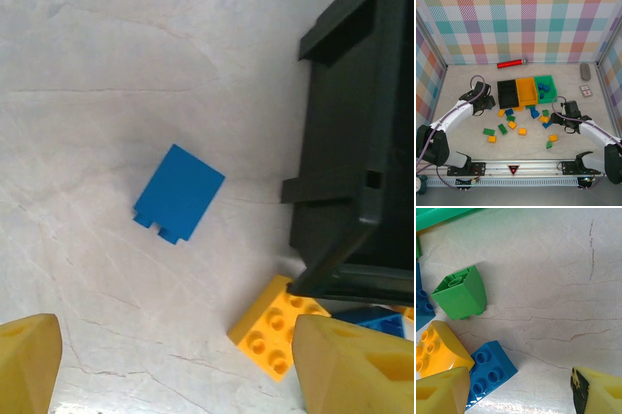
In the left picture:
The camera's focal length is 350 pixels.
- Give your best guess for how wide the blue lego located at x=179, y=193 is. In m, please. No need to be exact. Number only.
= 0.03
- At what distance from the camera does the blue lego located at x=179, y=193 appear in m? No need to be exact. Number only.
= 0.17
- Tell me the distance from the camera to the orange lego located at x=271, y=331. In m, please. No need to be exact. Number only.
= 0.19
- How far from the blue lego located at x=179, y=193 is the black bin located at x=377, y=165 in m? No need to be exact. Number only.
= 0.09
